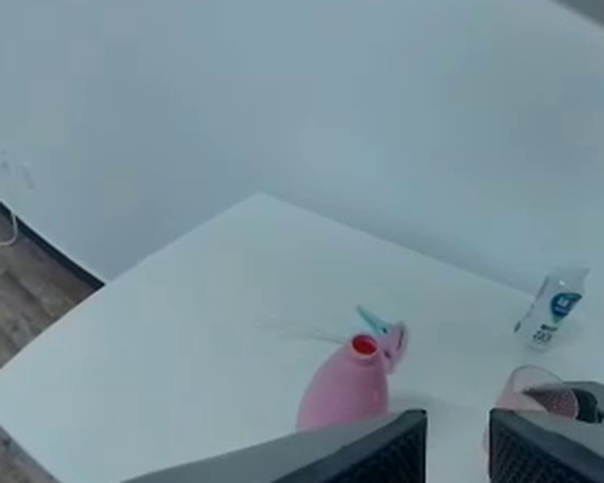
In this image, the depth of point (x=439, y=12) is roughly 20.5 inches.
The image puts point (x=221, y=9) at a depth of 29.2 inches.
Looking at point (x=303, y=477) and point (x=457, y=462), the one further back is point (x=457, y=462).
